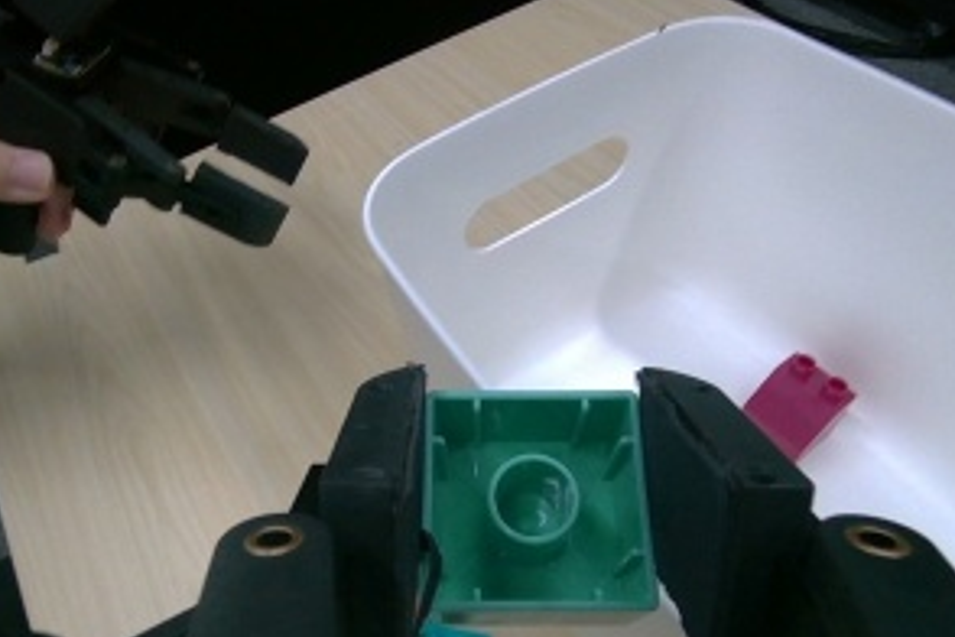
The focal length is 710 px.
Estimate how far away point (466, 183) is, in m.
0.261
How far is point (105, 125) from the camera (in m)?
0.270
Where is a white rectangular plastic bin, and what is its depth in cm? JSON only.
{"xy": [823, 222], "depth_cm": 28.8}
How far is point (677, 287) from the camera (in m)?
0.369
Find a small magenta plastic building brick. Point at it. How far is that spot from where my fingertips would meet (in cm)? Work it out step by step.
Where the fingertips would meet: pixel (525, 417), depth: about 11.2 cm
Small magenta plastic building brick: pixel (797, 401), depth: about 30.0 cm
Forward = object depth - fingertip depth = 30.0 - 11.2 = 18.8 cm
Right of the fingertips: about 13.1 cm
Down from the fingertips: about 0.4 cm
Distance = sqrt(forward^2 + right^2 + down^2) = sqrt(18.8^2 + 13.1^2 + 0.4^2) = 22.9 cm
